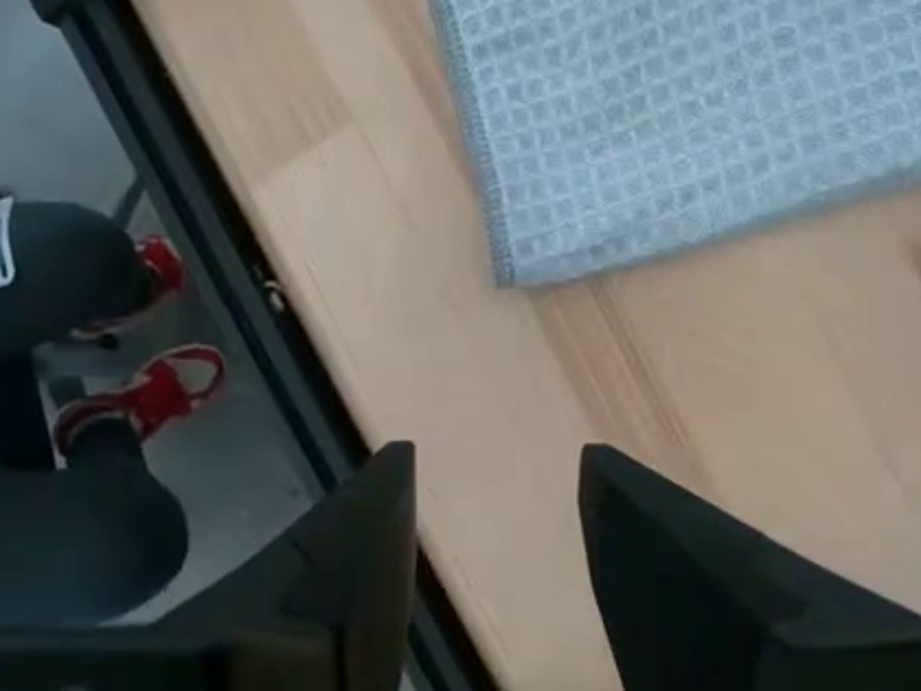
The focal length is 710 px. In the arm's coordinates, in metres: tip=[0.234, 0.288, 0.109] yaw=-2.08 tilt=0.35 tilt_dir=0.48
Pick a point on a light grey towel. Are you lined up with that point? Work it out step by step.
Light grey towel: pixel (700, 95)
Where the gripper would land: (590, 351)
Error right in the image ~ 0.027 m
Error up in the image ~ 0.075 m
Image right, in the arm's axes = (cos(yaw), sin(yaw)) = (cos(-2.08), sin(-2.08)) = (-0.487, -0.873)
Image up, in the arm's axes = (-sin(yaw), cos(yaw)) = (0.873, -0.487)
Move = error right * image right + error up * image up = 0.027 * (-0.487, -0.873) + 0.075 * (0.873, -0.487) = (0.052, -0.060) m
Target = tip + move = (0.234, 0.288) + (0.052, -0.060) = (0.286, 0.228) m
Length of the move = sqrt(0.052**2 + (-0.060)**2) = 0.079 m
Lined up (within 0.02 m)? 0.079 >= 0.02, so no
